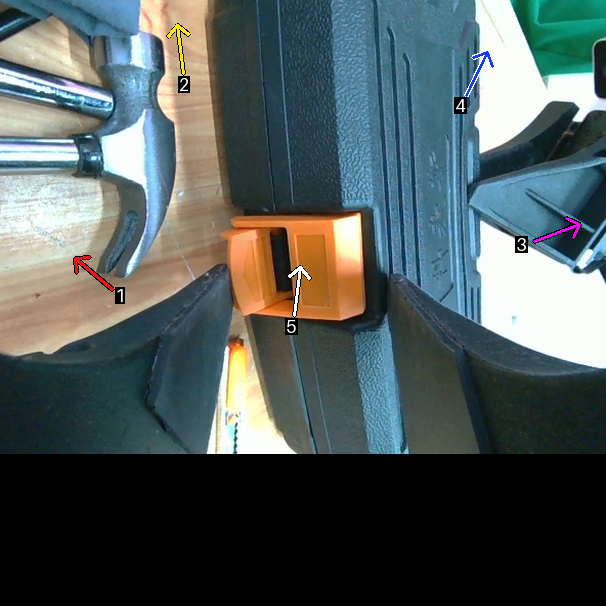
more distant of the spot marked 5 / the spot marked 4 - The spot marked 4.
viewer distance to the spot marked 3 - 9.0 in.
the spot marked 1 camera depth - 5.0 in.
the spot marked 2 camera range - 5.8 in.
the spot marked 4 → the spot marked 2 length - 12.2 in.
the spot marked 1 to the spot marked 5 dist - 2.8 in.
